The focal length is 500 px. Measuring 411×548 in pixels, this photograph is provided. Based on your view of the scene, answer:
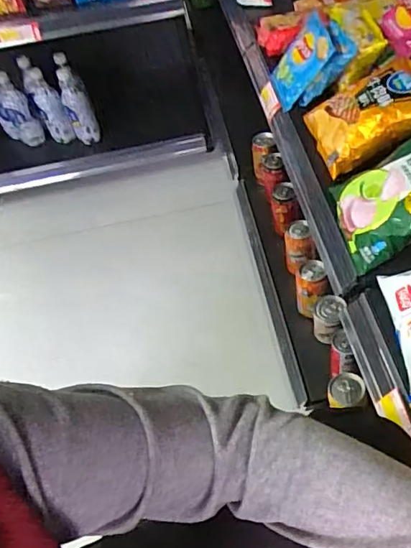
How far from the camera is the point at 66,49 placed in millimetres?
1304

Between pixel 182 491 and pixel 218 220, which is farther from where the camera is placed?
pixel 218 220

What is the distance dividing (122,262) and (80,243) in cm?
12.0

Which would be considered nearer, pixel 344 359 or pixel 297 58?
pixel 344 359

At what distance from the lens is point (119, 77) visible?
4.423 ft

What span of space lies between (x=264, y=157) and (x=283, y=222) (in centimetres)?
16.3

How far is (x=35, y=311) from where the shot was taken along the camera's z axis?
146.3 cm

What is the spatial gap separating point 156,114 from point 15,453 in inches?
48.24

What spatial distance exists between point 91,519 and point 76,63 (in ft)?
3.985

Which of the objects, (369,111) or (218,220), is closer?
(369,111)

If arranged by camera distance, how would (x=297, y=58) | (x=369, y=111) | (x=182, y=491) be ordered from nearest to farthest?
(x=182, y=491) < (x=369, y=111) < (x=297, y=58)

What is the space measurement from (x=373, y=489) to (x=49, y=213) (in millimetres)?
1277

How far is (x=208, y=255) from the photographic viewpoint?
137.6cm

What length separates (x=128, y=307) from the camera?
145.8cm

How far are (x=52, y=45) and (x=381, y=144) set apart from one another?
2.948 ft

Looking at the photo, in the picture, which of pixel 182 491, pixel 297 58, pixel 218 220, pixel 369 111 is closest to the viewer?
pixel 182 491

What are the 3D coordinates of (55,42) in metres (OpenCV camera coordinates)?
(-0.330, -0.525, 1.279)

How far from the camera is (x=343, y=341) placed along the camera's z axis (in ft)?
2.511

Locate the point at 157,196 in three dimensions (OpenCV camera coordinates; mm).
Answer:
(-117, -201, 1402)

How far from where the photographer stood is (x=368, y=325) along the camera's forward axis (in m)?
0.596

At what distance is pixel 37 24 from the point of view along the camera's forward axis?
3.883ft

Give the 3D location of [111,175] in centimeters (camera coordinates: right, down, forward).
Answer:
(-24.1, -25.6, 143.0)

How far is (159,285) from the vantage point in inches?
56.31
